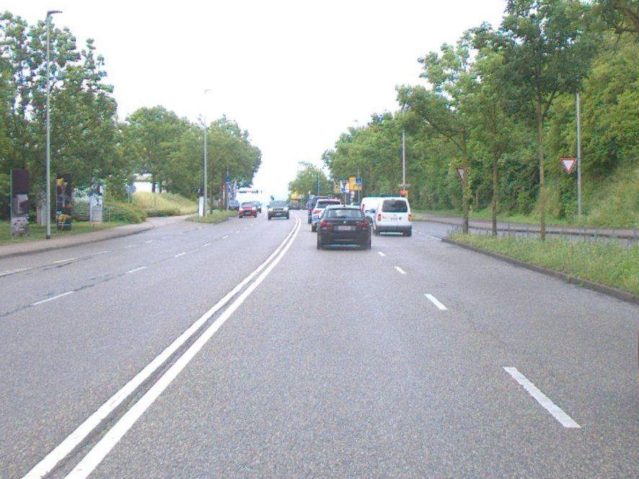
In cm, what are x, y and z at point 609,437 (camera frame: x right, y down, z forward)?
(193, 126, 776)

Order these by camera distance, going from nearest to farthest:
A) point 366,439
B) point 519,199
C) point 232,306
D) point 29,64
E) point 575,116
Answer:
point 366,439
point 232,306
point 29,64
point 575,116
point 519,199

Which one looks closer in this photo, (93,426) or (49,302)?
(93,426)

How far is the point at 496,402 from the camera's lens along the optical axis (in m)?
9.06

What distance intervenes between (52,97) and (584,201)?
27.0 meters

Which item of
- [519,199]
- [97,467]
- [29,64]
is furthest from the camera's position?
[519,199]

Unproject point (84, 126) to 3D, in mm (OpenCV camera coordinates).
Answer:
(-13791, -6307, 68819)

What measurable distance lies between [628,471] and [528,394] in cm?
259

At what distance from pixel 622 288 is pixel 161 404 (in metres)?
12.7

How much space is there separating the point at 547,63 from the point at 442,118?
1612 cm

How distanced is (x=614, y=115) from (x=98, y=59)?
85.0 ft

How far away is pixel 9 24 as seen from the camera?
5878 cm

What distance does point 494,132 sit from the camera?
40195 millimetres

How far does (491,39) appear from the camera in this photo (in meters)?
31.8

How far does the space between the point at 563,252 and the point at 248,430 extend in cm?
2015

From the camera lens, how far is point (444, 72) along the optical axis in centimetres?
4706

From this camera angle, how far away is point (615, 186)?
183 feet

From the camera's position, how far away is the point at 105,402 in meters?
9.14

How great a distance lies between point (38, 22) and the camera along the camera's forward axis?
59929 millimetres

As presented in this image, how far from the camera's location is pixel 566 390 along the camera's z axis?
9.79 meters

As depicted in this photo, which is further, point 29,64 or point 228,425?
point 29,64

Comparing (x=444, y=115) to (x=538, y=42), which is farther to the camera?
(x=444, y=115)

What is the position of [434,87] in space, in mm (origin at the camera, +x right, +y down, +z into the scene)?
(4689, -5916, 47359)
